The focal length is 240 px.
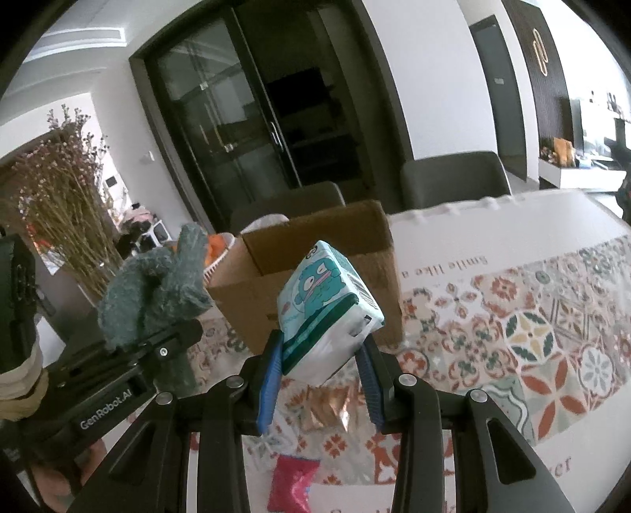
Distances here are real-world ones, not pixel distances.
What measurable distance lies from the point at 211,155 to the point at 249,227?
1.295m

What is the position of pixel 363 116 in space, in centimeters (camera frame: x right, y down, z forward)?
(28.2, -98.9, 130.2)

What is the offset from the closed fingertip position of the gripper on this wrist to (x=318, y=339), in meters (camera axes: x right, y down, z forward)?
(-0.001, -0.009, -0.034)

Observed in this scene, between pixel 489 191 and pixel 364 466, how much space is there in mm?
749

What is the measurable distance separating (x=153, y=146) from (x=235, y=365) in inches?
68.28

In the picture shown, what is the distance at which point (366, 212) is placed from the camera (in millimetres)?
347

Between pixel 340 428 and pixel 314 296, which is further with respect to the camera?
pixel 340 428

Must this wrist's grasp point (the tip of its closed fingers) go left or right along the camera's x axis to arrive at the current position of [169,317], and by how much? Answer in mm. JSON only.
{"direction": "left", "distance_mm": 94}

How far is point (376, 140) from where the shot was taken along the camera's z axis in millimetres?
1386

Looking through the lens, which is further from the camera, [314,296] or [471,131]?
[471,131]

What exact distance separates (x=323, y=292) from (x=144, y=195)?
2074 mm

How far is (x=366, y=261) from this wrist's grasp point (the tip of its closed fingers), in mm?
120

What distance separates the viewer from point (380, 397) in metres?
0.069

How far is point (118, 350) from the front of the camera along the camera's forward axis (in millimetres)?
108

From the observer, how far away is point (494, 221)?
0.449 m

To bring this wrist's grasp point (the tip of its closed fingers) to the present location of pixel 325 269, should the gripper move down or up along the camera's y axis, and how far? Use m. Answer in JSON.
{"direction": "up", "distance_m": 0.037}

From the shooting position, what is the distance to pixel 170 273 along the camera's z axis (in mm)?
119

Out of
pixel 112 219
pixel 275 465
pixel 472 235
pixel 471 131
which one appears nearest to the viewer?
pixel 275 465

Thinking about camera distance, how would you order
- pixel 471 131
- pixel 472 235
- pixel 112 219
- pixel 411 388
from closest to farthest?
pixel 411 388, pixel 472 235, pixel 471 131, pixel 112 219

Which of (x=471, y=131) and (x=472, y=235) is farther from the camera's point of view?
(x=471, y=131)

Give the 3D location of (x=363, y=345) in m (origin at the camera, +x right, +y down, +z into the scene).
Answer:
(0.019, 0.032, 0.100)

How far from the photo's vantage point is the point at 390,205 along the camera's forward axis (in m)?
1.649

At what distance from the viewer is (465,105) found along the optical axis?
0.958 metres

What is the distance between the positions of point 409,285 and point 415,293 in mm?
22

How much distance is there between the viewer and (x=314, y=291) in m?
0.114

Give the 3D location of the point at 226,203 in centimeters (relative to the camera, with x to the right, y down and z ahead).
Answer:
(-68.0, -50.5, 166.0)

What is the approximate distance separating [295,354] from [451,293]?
0.332 m
